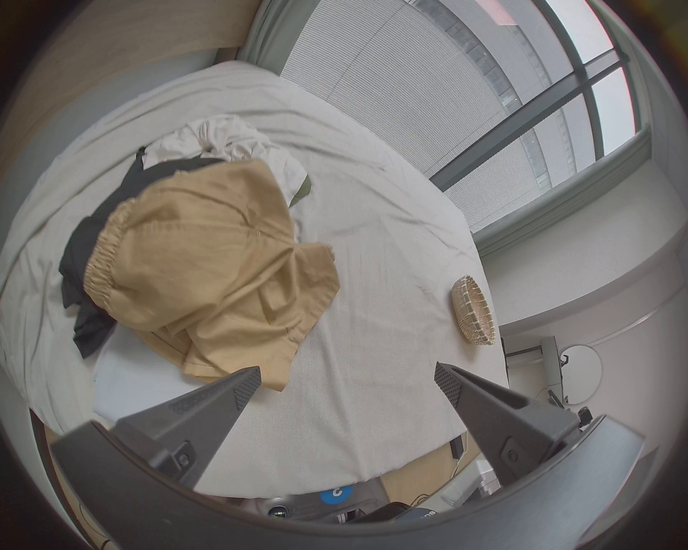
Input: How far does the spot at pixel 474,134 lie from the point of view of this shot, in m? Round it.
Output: 0.94
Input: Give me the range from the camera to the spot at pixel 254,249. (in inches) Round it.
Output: 8
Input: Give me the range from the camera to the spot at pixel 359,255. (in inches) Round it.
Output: 17
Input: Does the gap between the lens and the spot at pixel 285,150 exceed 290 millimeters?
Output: Yes.
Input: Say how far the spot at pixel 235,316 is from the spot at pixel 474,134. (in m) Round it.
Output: 1.67
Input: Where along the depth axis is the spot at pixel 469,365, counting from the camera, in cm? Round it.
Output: 52
